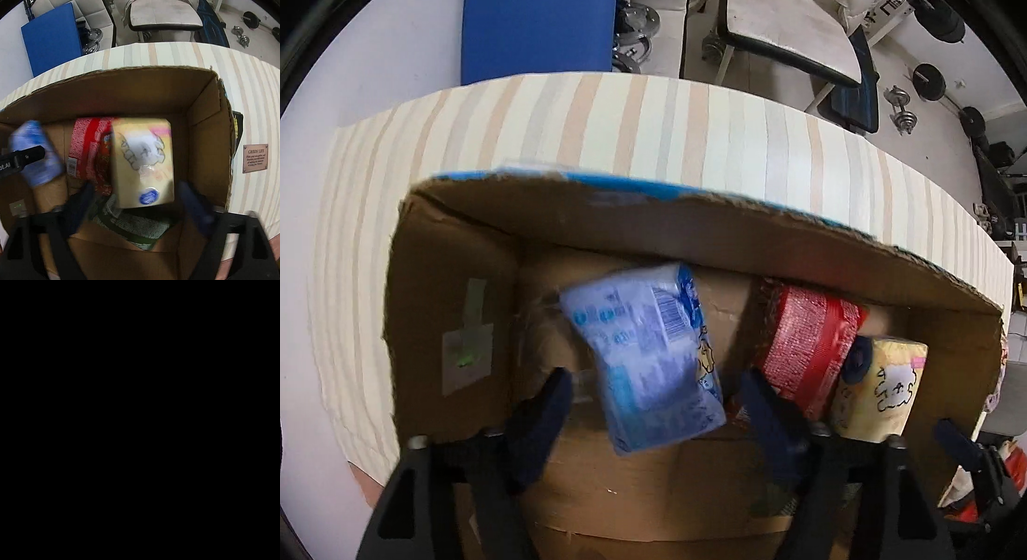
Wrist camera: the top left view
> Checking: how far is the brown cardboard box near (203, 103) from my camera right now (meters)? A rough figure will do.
I'd say 0.11 meters.
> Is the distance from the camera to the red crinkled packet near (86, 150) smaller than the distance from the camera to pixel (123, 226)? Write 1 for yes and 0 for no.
0
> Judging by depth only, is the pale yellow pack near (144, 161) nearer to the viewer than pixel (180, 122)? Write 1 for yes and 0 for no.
1
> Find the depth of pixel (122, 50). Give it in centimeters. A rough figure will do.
21 centimeters, roughly.
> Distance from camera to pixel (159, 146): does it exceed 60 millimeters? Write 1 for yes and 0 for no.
1
